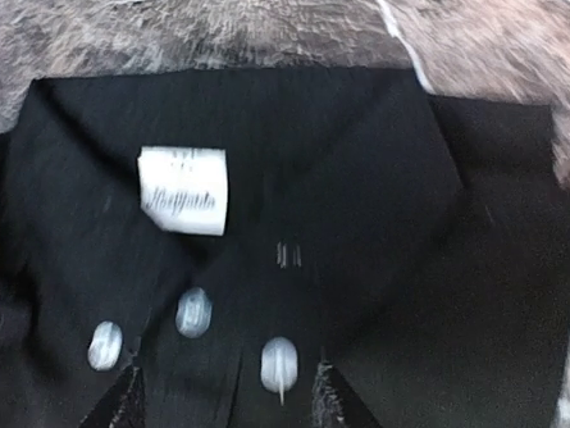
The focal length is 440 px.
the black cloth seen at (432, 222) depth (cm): 14
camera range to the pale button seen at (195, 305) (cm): 15
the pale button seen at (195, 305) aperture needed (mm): 13
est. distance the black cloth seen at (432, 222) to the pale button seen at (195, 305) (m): 0.09
